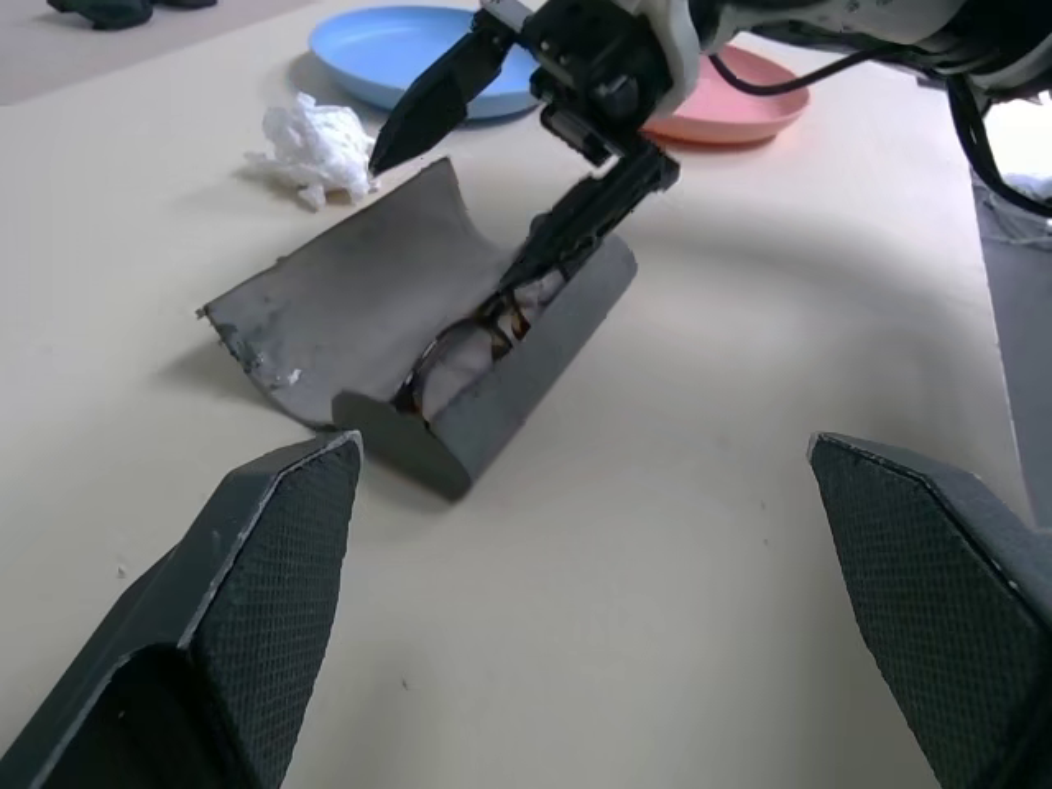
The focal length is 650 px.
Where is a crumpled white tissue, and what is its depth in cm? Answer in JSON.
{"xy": [314, 143], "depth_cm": 34.4}
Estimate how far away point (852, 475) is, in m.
0.091
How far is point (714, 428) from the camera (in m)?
0.266
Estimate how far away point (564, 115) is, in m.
0.264
